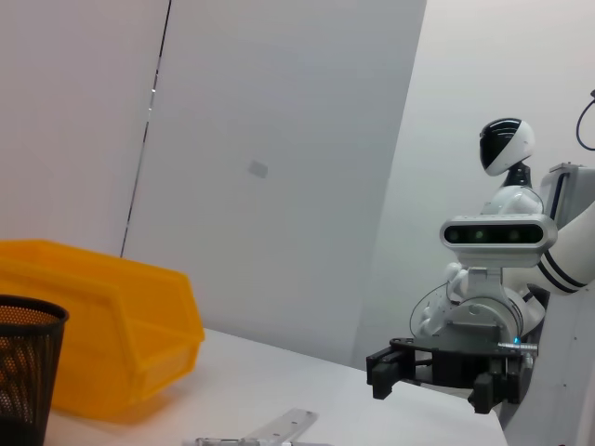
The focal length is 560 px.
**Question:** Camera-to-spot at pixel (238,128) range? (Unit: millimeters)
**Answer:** ~905 mm.

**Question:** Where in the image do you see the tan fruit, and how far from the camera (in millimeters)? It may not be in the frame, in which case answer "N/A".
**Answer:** N/A

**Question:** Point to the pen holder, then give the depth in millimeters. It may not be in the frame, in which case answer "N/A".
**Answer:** (27,373), 381 mm

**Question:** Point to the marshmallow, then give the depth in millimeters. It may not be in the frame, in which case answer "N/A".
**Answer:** N/A

